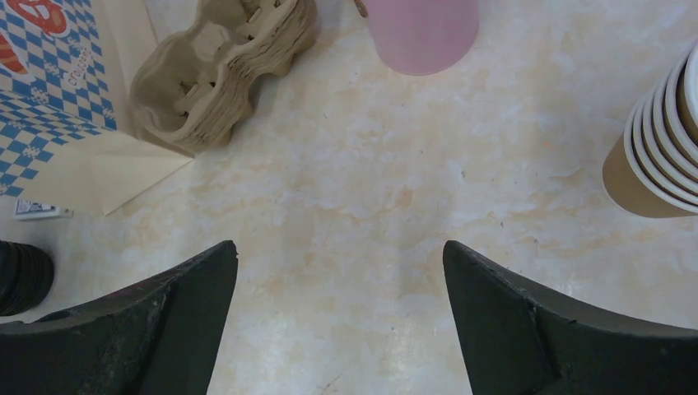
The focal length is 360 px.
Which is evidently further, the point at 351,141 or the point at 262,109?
the point at 262,109

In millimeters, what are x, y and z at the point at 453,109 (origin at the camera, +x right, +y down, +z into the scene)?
(100, -87, 342)

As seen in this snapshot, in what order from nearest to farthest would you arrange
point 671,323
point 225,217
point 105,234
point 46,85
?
point 671,323 < point 46,85 < point 225,217 < point 105,234

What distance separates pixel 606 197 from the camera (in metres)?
0.286

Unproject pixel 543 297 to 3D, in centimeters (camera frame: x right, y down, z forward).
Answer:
(4.8, 2.4, 8.8)

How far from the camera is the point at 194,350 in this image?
106 millimetres

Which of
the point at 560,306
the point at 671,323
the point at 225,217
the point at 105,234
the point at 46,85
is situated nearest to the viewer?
the point at 560,306

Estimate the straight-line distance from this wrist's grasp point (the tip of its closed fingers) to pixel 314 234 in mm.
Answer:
215

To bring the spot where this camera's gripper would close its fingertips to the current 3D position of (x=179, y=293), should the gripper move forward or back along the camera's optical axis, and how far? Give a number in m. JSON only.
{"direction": "back", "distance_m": 0.053}

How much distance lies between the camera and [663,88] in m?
0.183

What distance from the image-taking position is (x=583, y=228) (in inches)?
11.30

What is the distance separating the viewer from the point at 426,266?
320mm

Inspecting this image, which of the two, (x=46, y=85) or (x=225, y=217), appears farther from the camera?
(x=225, y=217)

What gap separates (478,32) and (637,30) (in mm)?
131

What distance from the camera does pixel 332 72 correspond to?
394mm

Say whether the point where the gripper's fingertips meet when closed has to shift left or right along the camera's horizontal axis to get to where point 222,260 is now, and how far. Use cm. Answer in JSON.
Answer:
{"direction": "left", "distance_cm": 4.2}

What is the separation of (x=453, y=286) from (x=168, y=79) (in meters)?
0.376

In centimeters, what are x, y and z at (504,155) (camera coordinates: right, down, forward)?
(14.0, -4.0, 31.8)

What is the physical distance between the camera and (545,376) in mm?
74

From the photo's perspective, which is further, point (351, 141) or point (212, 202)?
point (212, 202)

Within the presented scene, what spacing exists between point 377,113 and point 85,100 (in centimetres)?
27.5

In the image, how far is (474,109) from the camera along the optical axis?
1.100ft

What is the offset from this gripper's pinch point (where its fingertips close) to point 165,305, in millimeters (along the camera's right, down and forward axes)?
(-42, 6, -60)

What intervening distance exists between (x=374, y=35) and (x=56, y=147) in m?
0.340

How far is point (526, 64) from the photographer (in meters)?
0.329

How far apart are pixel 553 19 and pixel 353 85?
7.85 inches

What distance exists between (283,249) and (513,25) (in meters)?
0.317
